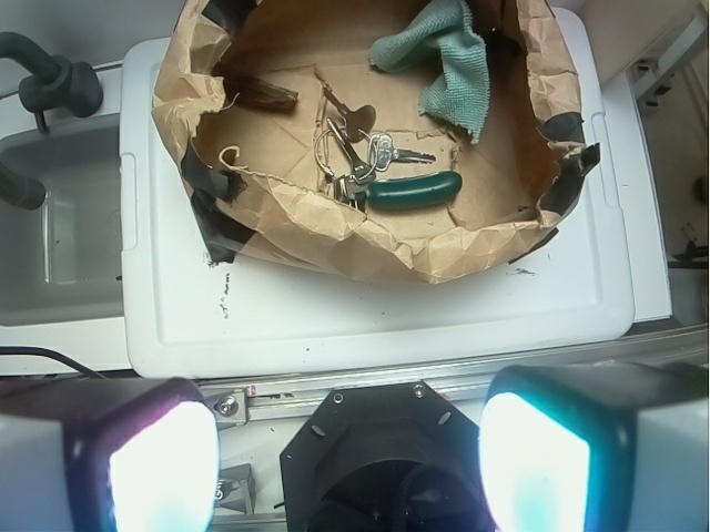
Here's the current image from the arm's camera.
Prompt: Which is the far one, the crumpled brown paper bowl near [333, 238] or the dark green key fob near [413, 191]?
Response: The dark green key fob

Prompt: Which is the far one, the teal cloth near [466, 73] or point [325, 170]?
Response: Point [325, 170]

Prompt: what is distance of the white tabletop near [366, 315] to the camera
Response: 29.3 cm

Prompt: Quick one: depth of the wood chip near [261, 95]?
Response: 28.6 cm

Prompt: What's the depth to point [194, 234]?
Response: 30.1 cm

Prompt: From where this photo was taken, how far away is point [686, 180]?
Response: 29.8 cm

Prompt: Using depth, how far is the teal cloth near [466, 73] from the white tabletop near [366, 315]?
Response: 19.2 cm

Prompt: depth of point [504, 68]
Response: 28.2 cm

